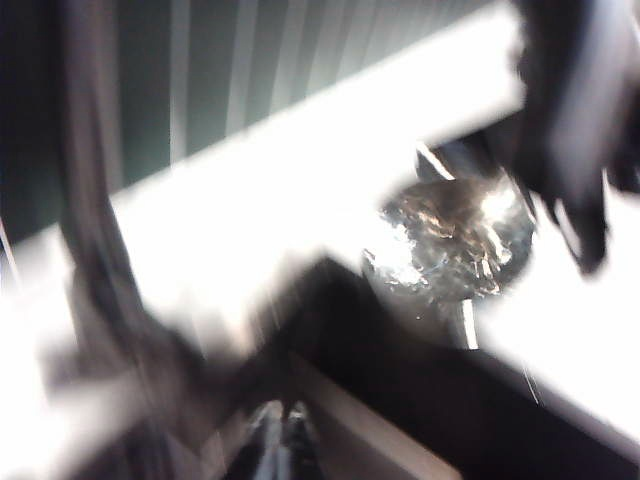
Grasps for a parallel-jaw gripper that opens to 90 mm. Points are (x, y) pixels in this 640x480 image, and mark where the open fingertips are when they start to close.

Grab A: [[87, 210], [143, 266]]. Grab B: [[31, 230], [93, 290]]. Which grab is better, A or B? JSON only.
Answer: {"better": "A", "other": "slips"}

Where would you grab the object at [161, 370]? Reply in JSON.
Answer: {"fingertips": [[25, 261], [161, 231]]}

